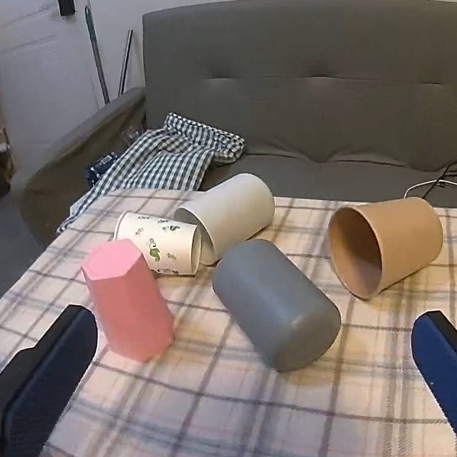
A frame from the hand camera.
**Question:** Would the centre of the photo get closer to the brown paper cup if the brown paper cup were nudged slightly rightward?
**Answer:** no

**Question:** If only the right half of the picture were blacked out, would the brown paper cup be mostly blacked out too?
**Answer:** yes

